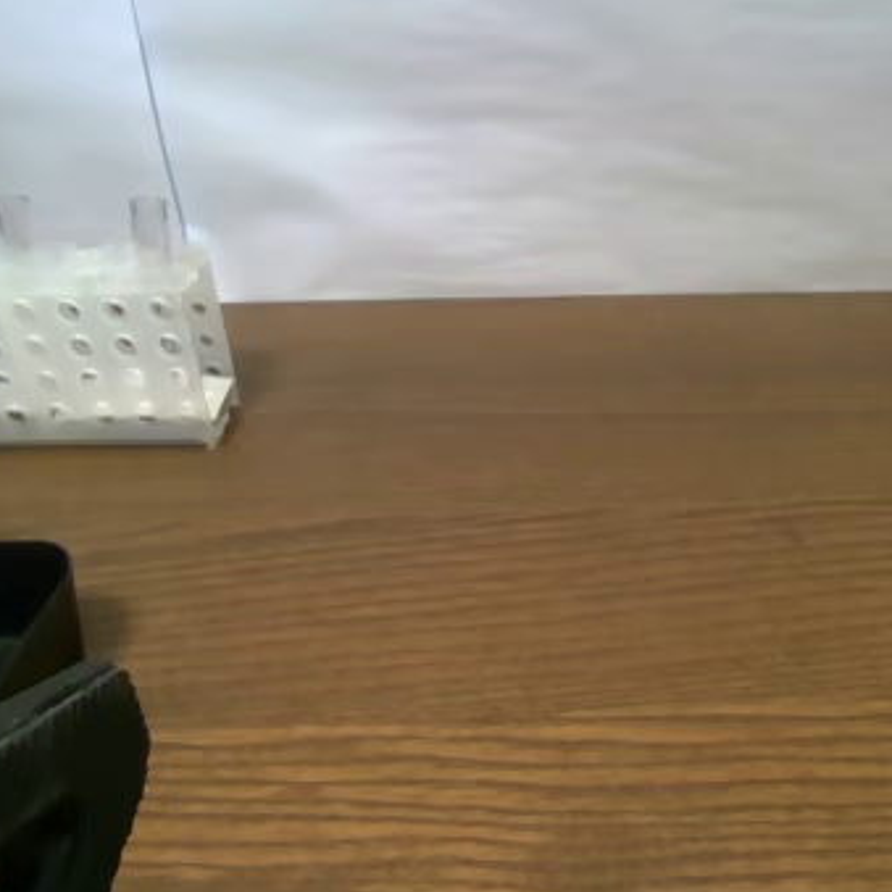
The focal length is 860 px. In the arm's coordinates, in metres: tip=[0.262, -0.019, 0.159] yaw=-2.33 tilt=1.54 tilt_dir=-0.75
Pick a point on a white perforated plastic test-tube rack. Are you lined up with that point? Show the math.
White perforated plastic test-tube rack: at (48, 343)
Where the gripper would land if lowered straight down: below the image
Error right in the image ≈ -0.262 m
Error up in the image ≈ 0.321 m
Image right, in the arm's axes = (cos(yaw), sin(yaw)) = (cos(-2.33), sin(-2.33)) = (-0.688, -0.725)
Image up, in the arm's axes = (-sin(yaw), cos(yaw)) = (0.725, -0.688)
Move = error right · image right + error up · image up = -0.262 · (-0.688, -0.725) + 0.321 · (0.725, -0.688) = (0.413, -0.031) m
Goal = tip + move = (0.262, -0.019) + (0.413, -0.031) = (0.675, -0.050) m
Length of the move = √(0.413² + (-0.031)²) = 0.414 m
Lined up (within 0.02 m)? 0.414 ≥ 0.02, so no
